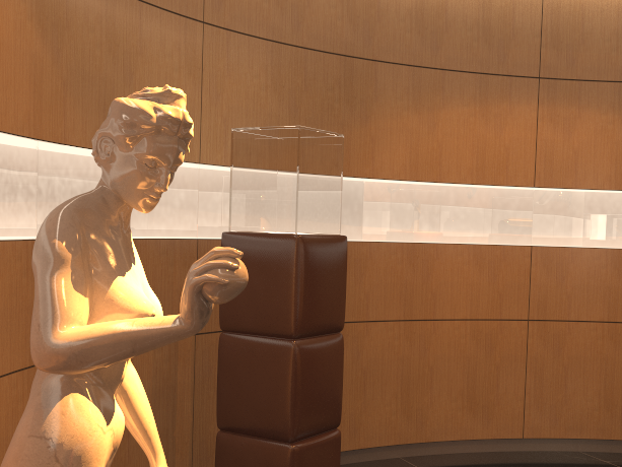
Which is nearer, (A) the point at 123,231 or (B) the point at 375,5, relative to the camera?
(A) the point at 123,231

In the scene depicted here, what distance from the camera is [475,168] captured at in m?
6.09

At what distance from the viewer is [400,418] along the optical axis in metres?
5.93

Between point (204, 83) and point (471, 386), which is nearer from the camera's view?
point (204, 83)

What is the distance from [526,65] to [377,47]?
3.66ft

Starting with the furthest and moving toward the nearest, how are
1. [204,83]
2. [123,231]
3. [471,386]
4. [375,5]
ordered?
[471,386], [375,5], [204,83], [123,231]

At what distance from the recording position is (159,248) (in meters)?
4.59

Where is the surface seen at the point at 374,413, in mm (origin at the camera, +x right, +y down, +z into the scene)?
(418, 1177, 5833)

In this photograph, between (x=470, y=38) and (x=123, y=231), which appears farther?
(x=470, y=38)

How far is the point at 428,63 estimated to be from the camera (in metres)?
5.95

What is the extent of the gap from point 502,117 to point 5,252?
3772mm

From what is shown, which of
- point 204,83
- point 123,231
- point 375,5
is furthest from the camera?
point 375,5

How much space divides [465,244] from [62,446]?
15.2 feet

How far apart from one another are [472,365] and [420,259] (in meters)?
0.84

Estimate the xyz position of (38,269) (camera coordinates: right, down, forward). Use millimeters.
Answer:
(-540, 72, 1784)

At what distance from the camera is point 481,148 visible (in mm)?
6104

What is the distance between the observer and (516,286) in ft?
20.3

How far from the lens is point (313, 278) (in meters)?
4.22

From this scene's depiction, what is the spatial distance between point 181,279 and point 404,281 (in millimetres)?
1751

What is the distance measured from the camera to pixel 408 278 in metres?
5.93

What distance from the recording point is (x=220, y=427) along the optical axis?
4384 millimetres

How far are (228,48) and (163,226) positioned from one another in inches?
43.2

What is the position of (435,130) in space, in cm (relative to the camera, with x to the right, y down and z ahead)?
(83, -68, 598)
